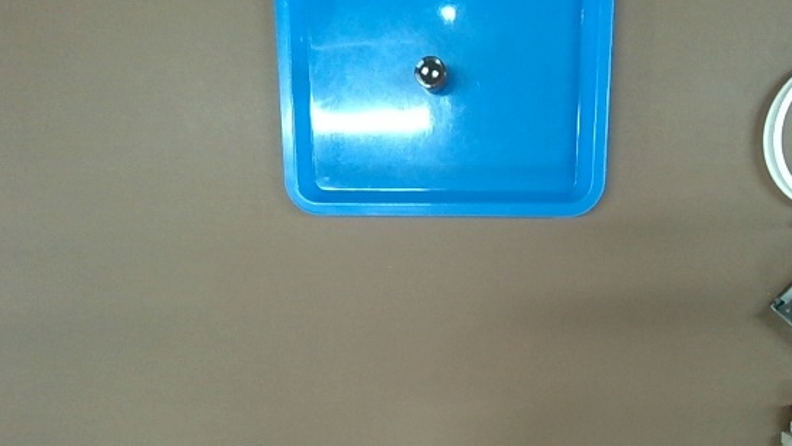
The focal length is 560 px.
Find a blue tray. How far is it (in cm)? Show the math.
Location: (506, 140)
Edge pixels: (279, 79), (610, 79)
Size in pixels = 610 − 279 = 331 px
True size ≈ 33.5 cm
Distance = focal length × true size / size in pixels = 560 × 33.5 / 331 = 56.7 cm
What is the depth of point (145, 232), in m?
0.625
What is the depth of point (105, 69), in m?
0.591
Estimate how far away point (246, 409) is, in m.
0.664
